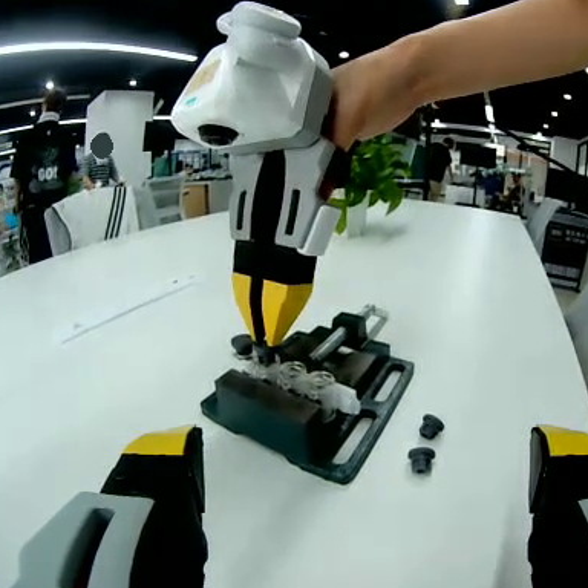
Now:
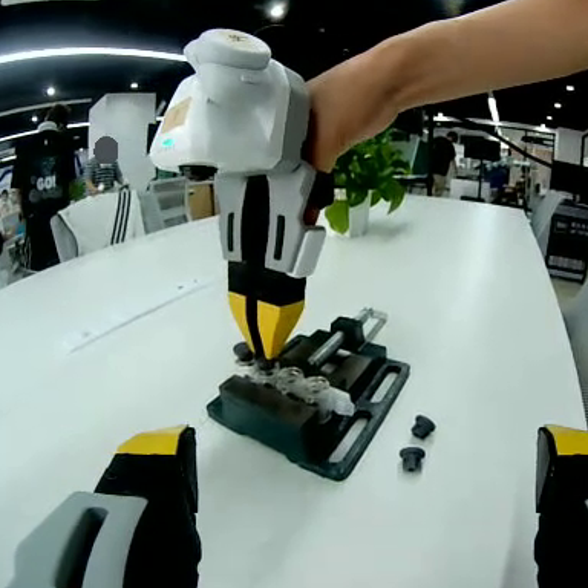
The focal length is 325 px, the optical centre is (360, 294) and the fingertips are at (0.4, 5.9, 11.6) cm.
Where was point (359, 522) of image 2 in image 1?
[366, 527]
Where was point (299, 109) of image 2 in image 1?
[323, 83]
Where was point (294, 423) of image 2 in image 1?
[297, 421]
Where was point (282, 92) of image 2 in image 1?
[308, 64]
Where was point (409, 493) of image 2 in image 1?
[417, 496]
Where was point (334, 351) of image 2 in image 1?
[336, 348]
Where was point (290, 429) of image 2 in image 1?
[292, 428]
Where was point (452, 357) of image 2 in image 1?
[456, 355]
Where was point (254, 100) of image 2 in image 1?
[283, 65]
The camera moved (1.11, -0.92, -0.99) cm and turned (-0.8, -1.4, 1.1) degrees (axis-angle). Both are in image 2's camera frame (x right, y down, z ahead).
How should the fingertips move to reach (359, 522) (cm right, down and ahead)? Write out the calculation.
Same point in image 1: (366, 527)
Lens distortion: too large to triangulate
Depth ≈ 16.9 cm
Right of the camera ≈ -0.1 cm
Down from the camera ≈ 14.5 cm
Offset = (right, down, depth) - fingertips = (-0.1, 14.5, 16.9) - (0.4, 5.9, 11.6) = (-0.5, 8.6, 5.3) cm
Between the fingers? no
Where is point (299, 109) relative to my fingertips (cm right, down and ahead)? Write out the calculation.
Same point in image 1: (323, 83)
Lens distortion: too large to triangulate
Depth ≈ 15.6 cm
Right of the camera ≈ -3.4 cm
Down from the camera ≈ -10.2 cm
Offset = (right, down, depth) - fingertips = (-3.4, -10.2, 15.6) - (0.4, 5.9, 11.6) = (-3.8, -16.1, 4.0) cm
Between the fingers? no
